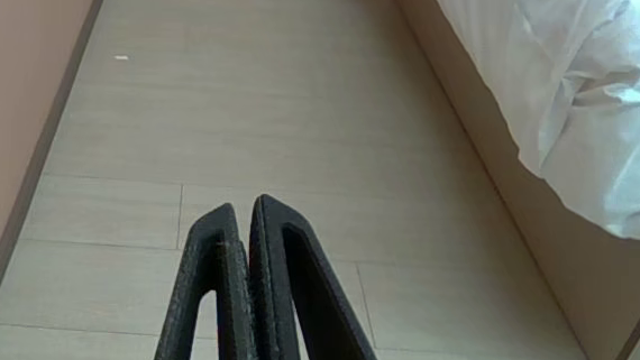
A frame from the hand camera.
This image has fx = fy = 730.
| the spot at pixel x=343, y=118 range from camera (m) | 1.64 |
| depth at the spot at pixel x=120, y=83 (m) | 1.64 |
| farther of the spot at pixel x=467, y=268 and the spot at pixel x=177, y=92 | spot at pixel x=177, y=92 |
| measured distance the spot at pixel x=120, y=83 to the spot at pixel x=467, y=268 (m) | 0.86 |
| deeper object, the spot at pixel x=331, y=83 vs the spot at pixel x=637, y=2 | spot at pixel x=331, y=83 |
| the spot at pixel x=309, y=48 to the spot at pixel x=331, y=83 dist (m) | 0.19 |
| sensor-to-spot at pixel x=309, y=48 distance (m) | 1.93 |
